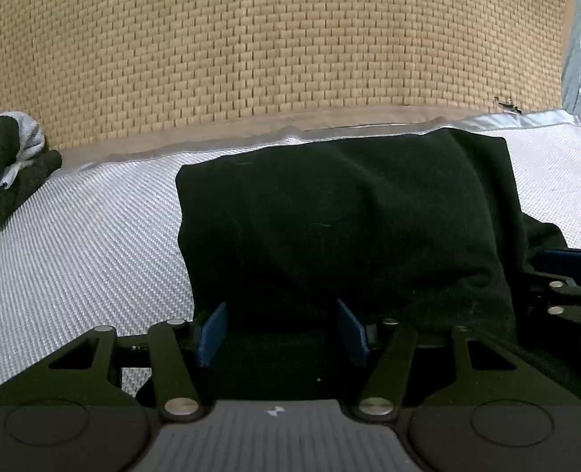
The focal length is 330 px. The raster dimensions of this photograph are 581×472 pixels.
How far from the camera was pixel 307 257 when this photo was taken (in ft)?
0.442

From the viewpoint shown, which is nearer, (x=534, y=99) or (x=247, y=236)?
(x=247, y=236)

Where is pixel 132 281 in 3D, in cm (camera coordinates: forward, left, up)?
(23.4, 12.0, -3.4)

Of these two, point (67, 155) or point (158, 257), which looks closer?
point (158, 257)

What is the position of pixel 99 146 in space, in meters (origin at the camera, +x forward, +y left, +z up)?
(0.397, 0.263, 0.125)

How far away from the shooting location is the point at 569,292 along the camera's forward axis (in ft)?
0.382

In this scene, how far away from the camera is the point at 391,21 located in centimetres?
35.9

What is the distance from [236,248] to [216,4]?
340mm

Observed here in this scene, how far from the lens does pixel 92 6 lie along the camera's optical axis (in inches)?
12.26

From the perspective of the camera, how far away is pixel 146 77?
1.173 feet

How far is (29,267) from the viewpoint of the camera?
25.1cm

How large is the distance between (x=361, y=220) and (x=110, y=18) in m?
0.425

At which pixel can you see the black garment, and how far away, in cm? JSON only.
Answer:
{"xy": [351, 218], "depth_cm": 13.5}

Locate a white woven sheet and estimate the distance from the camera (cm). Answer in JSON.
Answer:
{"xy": [63, 253], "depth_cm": 26.5}

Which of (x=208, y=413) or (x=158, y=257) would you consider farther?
(x=158, y=257)

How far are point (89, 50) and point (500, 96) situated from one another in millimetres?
606

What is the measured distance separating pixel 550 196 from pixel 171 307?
1.183ft

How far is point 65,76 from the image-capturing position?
35.8cm

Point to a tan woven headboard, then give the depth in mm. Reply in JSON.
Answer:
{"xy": [259, 36], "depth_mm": 350}

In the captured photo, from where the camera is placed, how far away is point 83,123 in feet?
1.275
